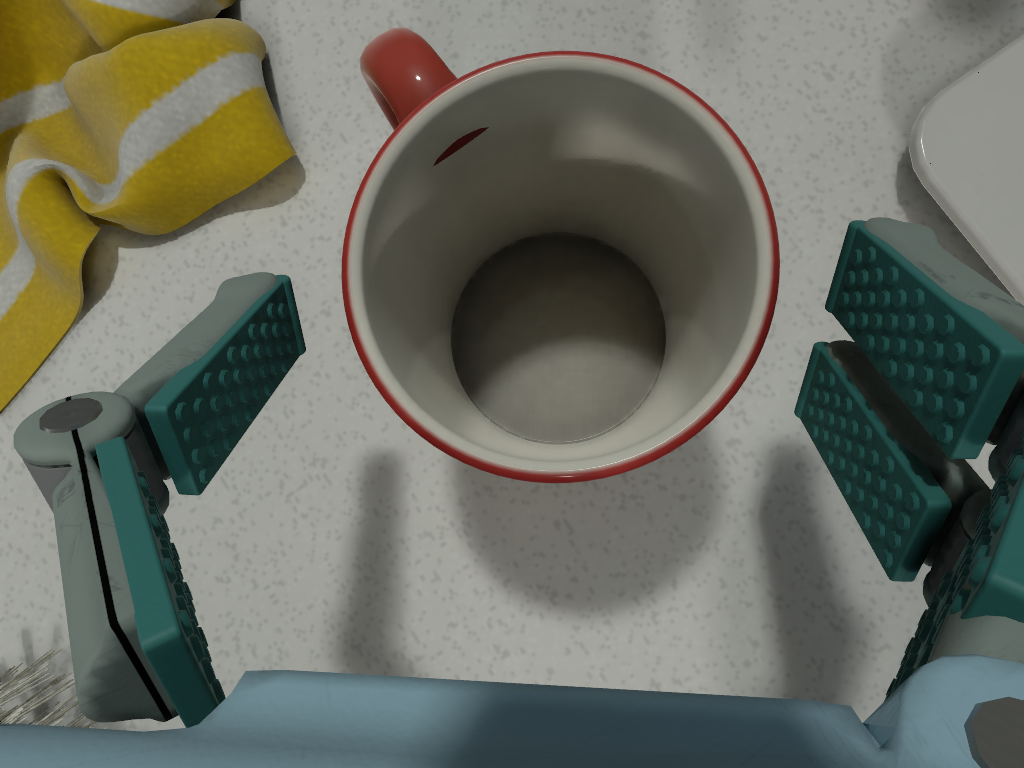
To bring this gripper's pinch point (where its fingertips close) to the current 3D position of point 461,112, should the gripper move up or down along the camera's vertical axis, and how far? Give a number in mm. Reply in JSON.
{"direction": "up", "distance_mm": 42}

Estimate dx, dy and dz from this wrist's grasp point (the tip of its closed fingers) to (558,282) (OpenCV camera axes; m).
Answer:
(0.007, -0.021, 0.074)

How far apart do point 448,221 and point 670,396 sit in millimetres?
70

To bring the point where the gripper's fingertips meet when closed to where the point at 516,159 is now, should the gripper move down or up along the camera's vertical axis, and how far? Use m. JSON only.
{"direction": "up", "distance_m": 0.042}

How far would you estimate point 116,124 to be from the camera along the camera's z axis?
201 millimetres

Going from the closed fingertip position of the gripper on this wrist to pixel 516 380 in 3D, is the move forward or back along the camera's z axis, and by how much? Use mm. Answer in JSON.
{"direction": "forward", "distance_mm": 72}

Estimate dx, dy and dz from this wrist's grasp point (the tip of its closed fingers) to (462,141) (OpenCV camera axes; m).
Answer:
(-0.018, -0.039, 0.002)

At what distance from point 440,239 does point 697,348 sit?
7.0 cm

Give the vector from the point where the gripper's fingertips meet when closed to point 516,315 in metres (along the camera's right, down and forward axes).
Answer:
(-0.007, -0.011, 0.074)

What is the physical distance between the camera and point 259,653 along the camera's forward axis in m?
0.21

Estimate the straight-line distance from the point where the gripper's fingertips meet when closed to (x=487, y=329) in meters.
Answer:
0.08

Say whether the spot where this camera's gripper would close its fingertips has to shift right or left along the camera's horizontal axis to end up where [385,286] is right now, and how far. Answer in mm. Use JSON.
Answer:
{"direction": "left", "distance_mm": 35}

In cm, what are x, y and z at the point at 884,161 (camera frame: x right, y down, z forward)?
(12.1, -7.2, 20.6)

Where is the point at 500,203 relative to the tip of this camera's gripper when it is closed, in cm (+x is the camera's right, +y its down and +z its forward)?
(-1.1, -3.8, 4.2)

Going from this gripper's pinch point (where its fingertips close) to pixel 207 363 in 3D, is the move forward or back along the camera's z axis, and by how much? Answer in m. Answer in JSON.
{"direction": "back", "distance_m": 0.026}

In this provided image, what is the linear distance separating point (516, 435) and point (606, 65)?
0.11 metres

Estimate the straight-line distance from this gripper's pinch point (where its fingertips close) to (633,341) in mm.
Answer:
77

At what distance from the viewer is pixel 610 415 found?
19.9cm

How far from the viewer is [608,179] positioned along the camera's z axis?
159 mm

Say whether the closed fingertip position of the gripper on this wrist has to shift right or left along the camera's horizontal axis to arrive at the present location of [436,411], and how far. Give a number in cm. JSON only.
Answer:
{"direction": "left", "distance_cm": 2.3}
